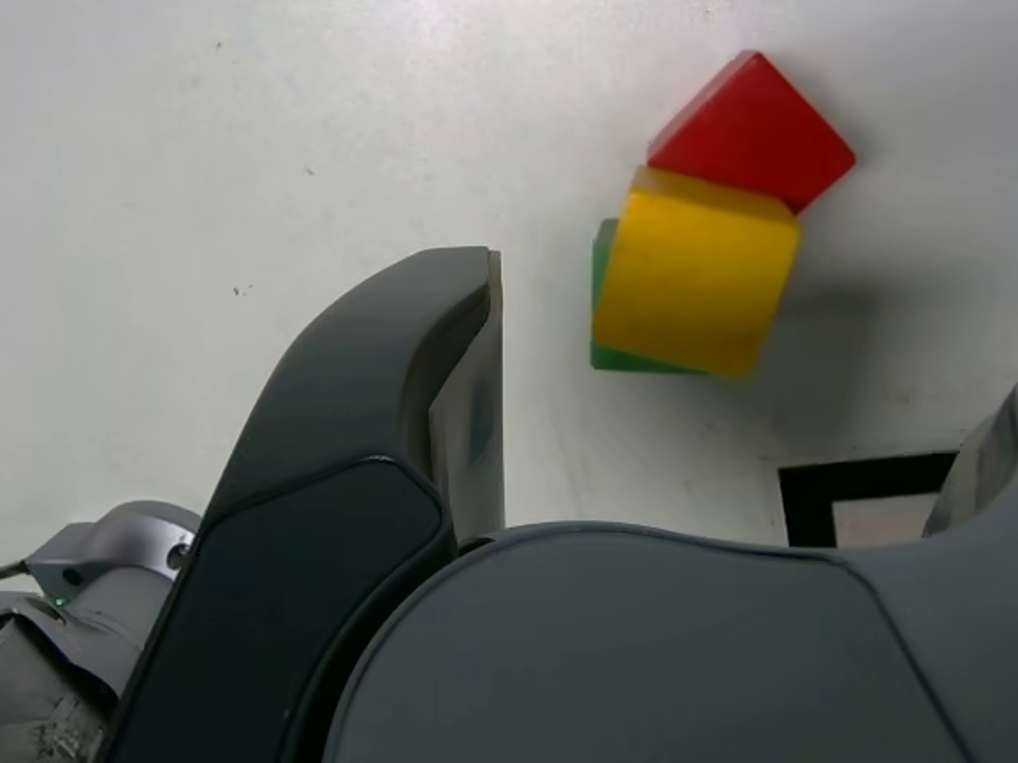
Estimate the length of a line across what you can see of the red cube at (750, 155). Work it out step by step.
Physical span ≈ 4.7 cm
Endpoints: (695, 98), (802, 209)
Span in the image = √((802 - 695)² + (209 - 98)²) = 154 px
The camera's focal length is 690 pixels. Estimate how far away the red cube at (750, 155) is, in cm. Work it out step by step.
Depth = focal length × physical span / span in the image = 690 × 4.7 / 154 = 21.1 cm
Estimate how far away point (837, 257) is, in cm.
22.4
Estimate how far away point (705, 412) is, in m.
0.26
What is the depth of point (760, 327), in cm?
19.3
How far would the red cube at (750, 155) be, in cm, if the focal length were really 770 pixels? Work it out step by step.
Depth = focal length × physical span / span in the image = 770 × 4.7 / 154 = 23.5 cm
